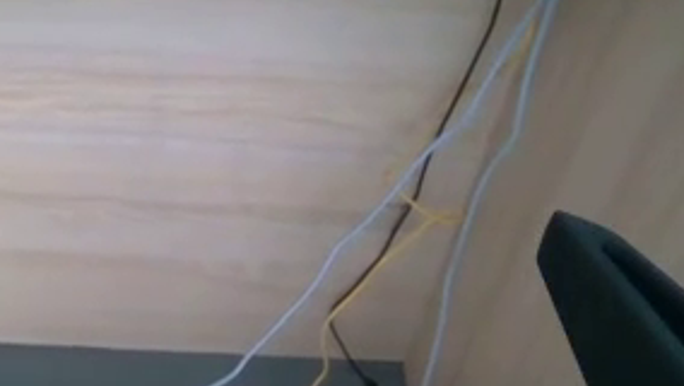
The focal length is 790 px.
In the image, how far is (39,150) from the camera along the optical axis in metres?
0.98

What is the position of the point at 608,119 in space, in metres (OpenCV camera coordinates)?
(0.232, -0.061, 0.798)

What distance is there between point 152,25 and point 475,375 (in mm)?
565

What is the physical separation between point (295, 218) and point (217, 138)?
6.56 inches

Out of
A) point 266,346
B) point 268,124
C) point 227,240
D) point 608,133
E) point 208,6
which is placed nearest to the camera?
point 608,133

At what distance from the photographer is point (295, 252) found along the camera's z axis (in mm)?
1137

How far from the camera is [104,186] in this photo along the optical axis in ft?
3.38

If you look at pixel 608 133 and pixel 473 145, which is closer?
pixel 608 133

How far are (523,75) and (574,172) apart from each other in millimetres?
163

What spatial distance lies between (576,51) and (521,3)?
0.09 m

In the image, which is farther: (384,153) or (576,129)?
(384,153)

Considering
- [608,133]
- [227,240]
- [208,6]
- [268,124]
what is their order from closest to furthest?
1. [608,133]
2. [208,6]
3. [268,124]
4. [227,240]

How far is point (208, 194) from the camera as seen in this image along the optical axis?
1.05 m

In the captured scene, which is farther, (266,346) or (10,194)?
(266,346)

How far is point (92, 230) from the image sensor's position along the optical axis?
3.526 feet

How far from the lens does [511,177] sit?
3.201 feet

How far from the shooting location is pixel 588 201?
2.686ft

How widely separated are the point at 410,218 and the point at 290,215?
15.7cm

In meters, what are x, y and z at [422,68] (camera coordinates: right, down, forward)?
(0.087, -0.135, 0.971)

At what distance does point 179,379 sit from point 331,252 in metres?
0.31

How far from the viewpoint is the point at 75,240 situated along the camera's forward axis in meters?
1.08

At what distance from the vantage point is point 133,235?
108.6 centimetres

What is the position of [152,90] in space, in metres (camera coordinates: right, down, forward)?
(-0.220, -0.118, 0.946)
